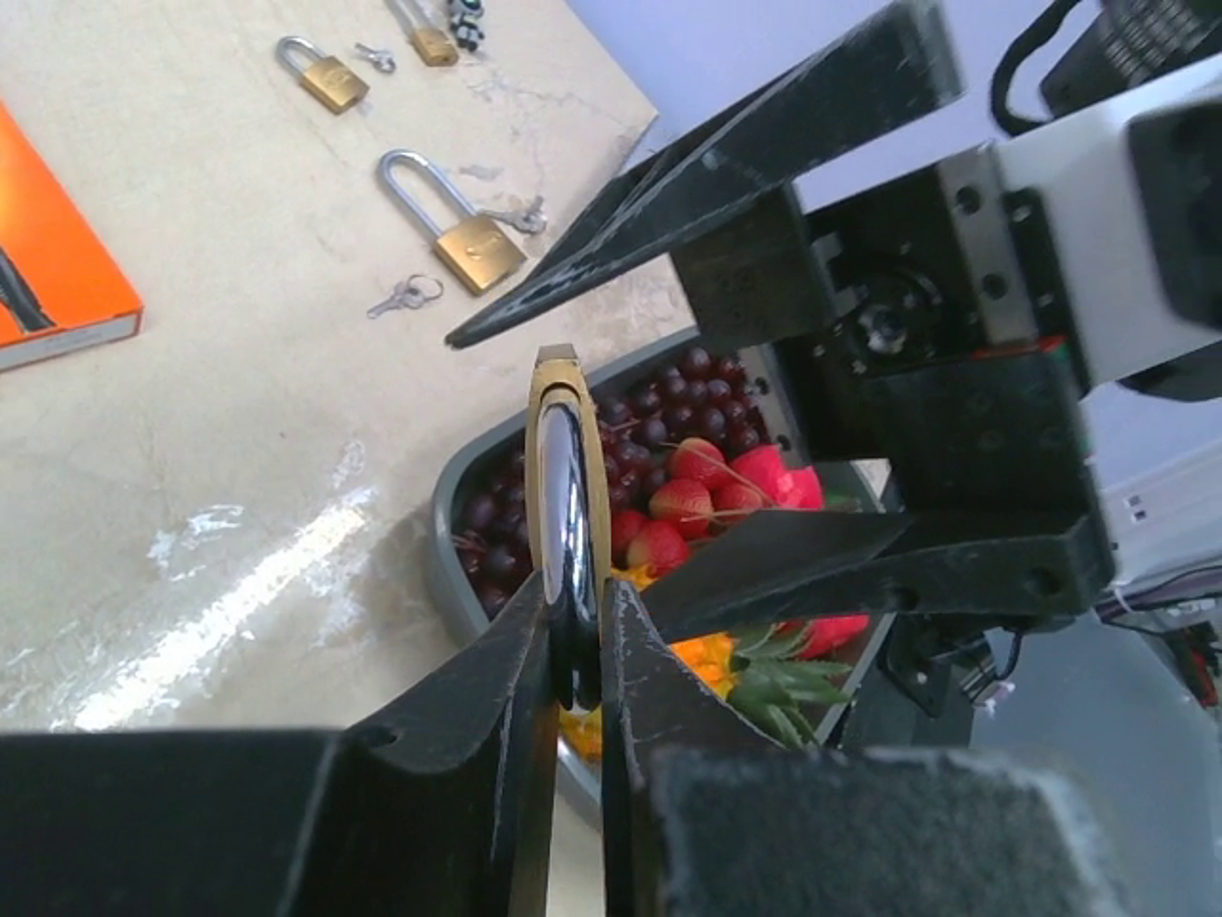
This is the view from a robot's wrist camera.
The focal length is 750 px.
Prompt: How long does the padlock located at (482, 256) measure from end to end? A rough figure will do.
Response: 5 inches

